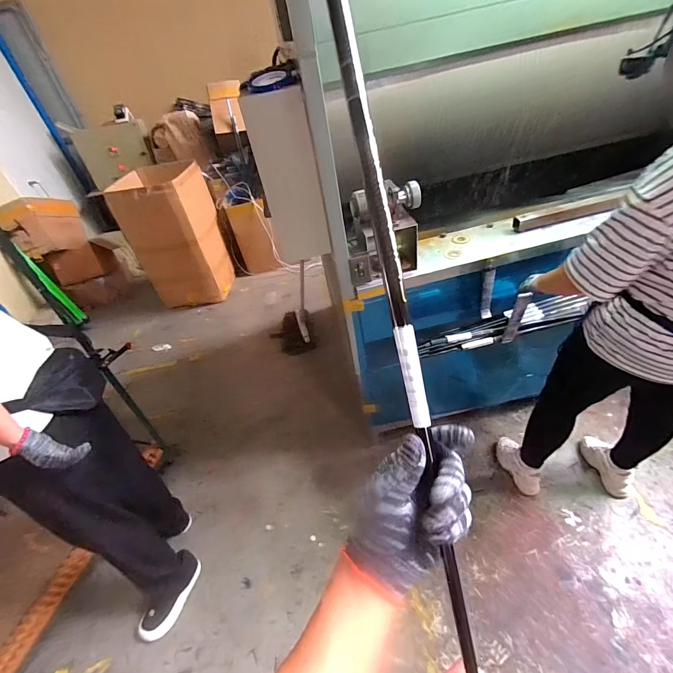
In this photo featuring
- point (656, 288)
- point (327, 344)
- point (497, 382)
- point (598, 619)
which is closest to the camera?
point (656, 288)

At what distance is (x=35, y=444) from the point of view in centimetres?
76.9

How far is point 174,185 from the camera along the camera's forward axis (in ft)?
7.02

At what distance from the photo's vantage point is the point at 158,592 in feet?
3.85

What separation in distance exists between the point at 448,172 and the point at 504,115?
0.30m

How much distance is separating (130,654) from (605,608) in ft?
4.68

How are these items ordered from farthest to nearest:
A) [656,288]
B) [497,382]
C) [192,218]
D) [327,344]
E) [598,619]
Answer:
[192,218]
[327,344]
[497,382]
[598,619]
[656,288]

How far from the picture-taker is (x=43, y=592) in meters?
1.14

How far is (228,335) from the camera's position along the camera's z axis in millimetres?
2341

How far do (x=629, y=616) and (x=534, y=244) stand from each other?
1.12 m

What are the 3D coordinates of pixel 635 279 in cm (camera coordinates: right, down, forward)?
(61.1, -11.7, 73.6)

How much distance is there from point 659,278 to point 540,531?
955 mm

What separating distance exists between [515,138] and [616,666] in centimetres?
168.5

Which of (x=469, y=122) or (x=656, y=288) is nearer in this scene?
(x=656, y=288)

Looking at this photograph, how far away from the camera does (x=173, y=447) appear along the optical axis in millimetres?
1778

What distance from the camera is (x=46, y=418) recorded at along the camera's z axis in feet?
2.72

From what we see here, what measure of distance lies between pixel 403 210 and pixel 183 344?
5.639 ft

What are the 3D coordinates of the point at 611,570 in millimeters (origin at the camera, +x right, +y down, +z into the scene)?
(869, 739, 1139)

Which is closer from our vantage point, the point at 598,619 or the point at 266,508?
the point at 598,619

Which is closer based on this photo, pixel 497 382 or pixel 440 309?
pixel 440 309

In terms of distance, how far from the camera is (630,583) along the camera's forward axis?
1.11 metres

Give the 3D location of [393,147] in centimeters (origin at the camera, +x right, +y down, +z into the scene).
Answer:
(25.4, -84.1, 160.5)

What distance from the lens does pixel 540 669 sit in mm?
1009
